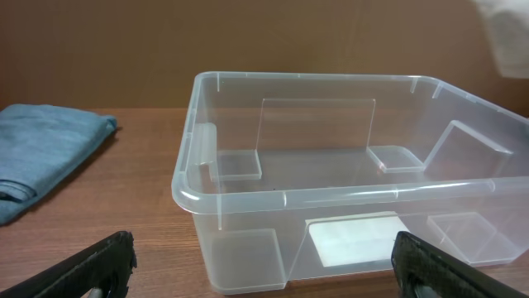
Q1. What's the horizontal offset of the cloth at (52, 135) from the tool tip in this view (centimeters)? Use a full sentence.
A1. The off-center distance of the cloth at (52, 135) from the gripper centerline is 31.0 centimetres left.

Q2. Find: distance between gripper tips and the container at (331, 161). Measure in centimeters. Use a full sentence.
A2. From the fingertips, the distance to the container at (331, 161) comes to 37.3 centimetres.

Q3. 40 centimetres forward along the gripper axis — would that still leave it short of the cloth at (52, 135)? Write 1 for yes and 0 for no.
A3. 0

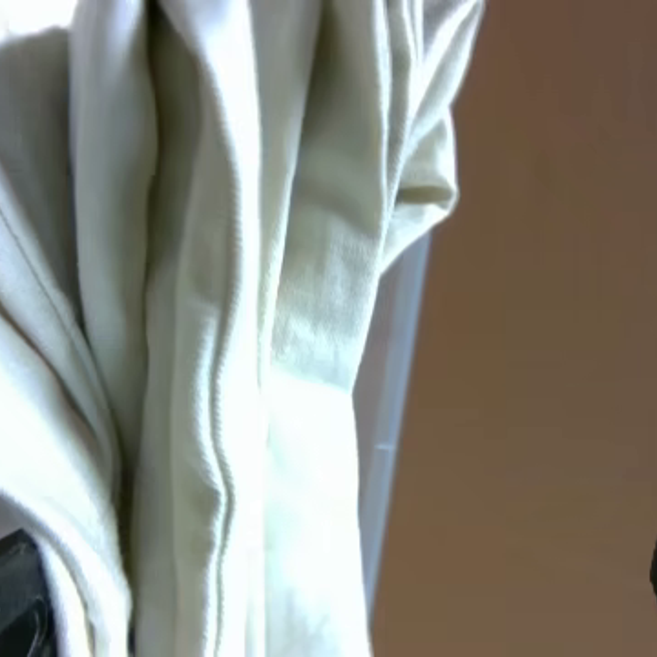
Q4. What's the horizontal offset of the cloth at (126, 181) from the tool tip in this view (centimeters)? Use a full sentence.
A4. The off-center distance of the cloth at (126, 181) from the gripper centerline is 4.7 centimetres left.

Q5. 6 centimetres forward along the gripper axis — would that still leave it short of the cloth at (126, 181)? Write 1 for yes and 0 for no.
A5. 0

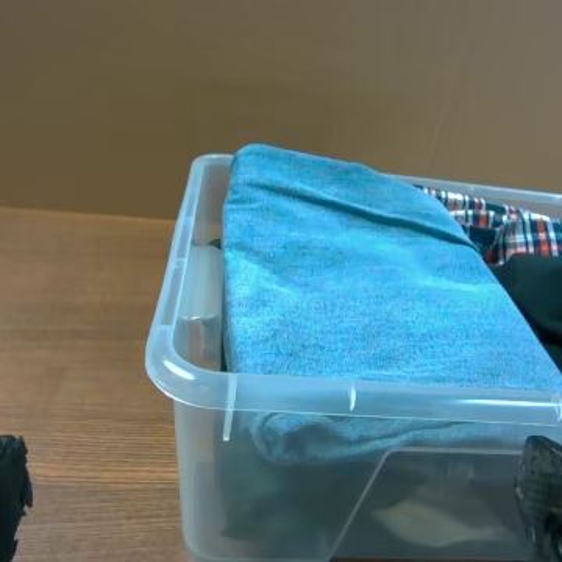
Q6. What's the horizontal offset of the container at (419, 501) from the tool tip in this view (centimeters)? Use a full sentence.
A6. The off-center distance of the container at (419, 501) from the gripper centerline is 6.2 centimetres right.

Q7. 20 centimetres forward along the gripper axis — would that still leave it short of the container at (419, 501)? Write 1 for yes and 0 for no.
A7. 0

